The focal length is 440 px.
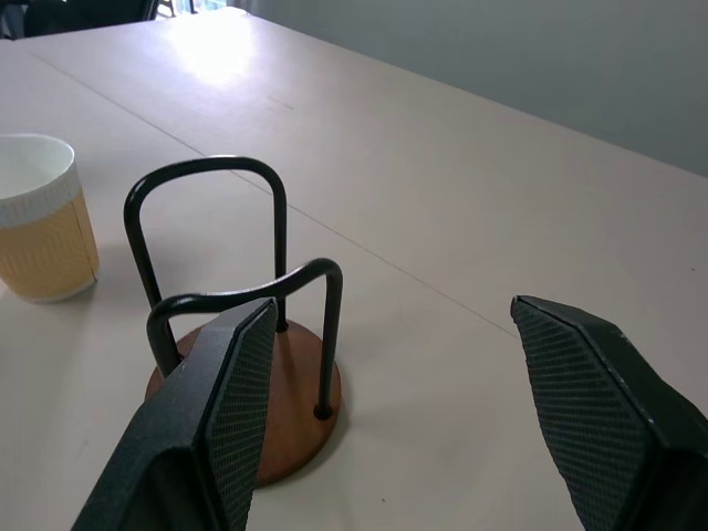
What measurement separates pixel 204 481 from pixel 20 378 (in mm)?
250

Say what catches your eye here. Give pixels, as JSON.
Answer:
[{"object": "reddish-brown disc", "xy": [276, 409]}]

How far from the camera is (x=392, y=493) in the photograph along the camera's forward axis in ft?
0.70

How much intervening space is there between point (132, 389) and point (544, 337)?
0.23 metres

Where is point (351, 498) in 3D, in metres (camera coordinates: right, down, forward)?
(0.000, 0.113, 0.210)

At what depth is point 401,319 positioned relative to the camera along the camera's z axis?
0.30 metres

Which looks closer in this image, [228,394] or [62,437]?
[228,394]

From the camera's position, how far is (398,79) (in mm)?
693

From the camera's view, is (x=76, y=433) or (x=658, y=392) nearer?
(x=658, y=392)

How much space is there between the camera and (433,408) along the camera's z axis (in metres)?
0.25

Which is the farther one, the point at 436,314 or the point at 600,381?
the point at 436,314

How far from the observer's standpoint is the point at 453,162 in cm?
48.3

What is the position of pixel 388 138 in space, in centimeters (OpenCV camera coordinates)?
(4.5, -14.8, 51.4)

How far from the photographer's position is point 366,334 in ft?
0.94

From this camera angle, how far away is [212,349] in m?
0.07

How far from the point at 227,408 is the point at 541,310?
0.07 meters

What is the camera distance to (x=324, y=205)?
15.67 inches

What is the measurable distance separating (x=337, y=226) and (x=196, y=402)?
317mm
